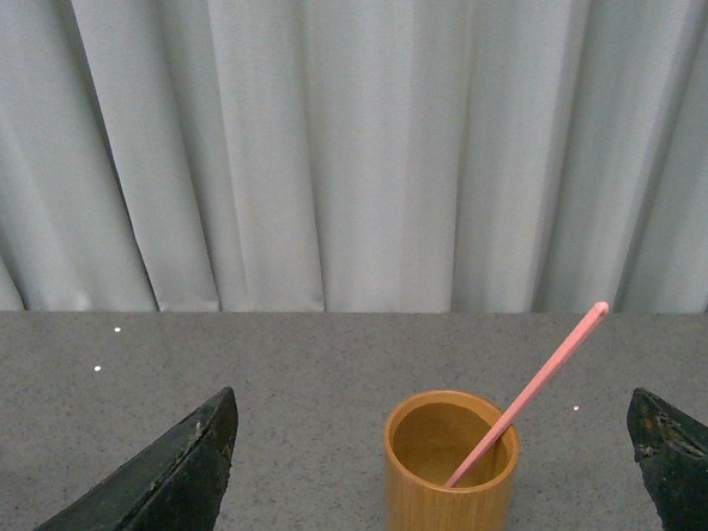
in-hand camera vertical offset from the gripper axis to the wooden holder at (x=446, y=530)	down by 7.1 inches
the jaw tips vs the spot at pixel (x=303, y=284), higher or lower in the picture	lower
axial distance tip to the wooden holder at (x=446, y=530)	3.5 inches
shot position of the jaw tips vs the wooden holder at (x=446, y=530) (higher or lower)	higher
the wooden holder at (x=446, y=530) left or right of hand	right
